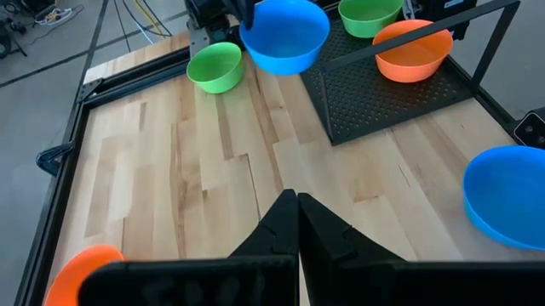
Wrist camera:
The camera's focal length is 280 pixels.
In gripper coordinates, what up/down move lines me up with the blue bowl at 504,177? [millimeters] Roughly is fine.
85 down
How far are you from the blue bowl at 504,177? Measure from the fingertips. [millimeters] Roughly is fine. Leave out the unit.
359
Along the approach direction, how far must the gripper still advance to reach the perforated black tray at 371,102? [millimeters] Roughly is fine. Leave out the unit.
366
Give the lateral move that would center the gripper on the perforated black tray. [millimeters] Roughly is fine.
150 right
